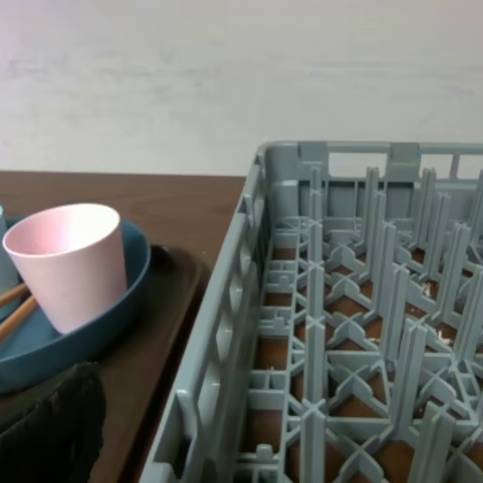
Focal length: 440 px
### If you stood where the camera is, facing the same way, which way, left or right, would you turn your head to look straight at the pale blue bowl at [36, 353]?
Left.

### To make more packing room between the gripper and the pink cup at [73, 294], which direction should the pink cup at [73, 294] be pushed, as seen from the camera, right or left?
Left.

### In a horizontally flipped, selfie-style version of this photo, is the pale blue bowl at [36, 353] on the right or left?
Right.

